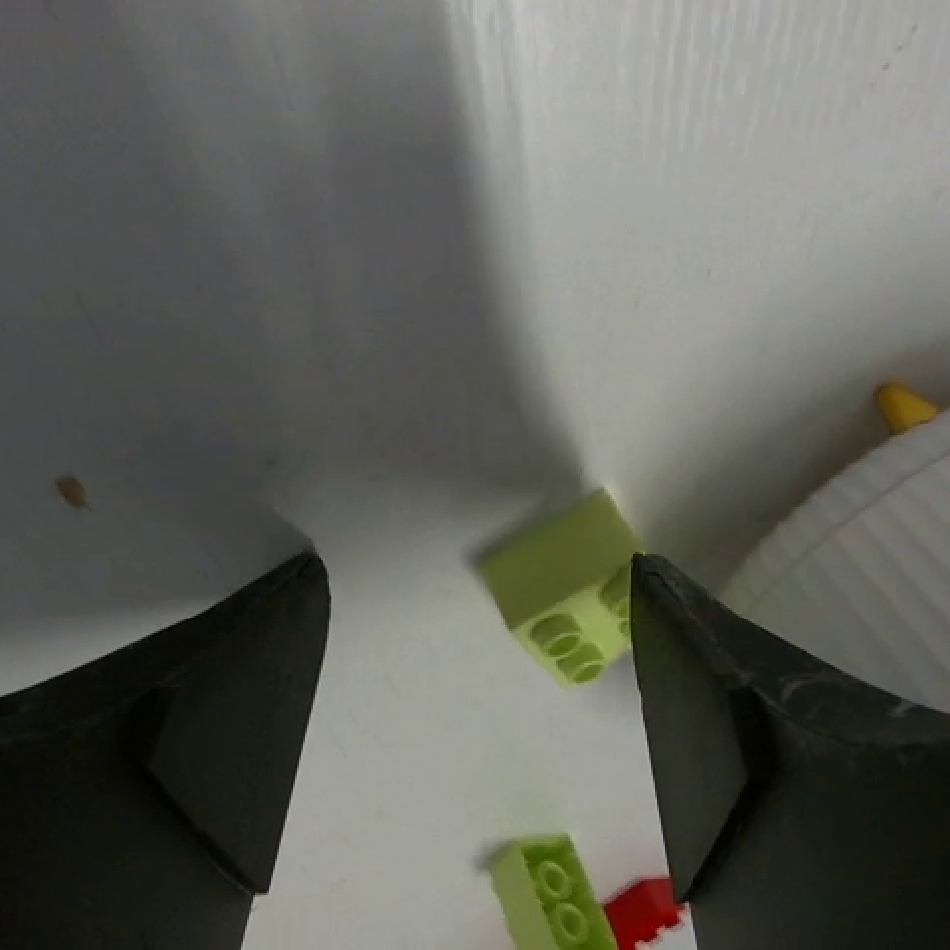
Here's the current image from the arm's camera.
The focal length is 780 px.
Increasing the gripper's distance from the lime-green lego at x=559, y=582 requires a lateral move to the left.
the depth move for the lime-green lego at x=559, y=582 to reach the red lego at x=642, y=911, relative to the camera, is farther
As seen in the photo, from the gripper the red lego at x=642, y=911 is off to the right.
The way the lime-green lego at x=559, y=582 must go, vertically in the frame, to land at the red lego at x=642, y=911 is down.
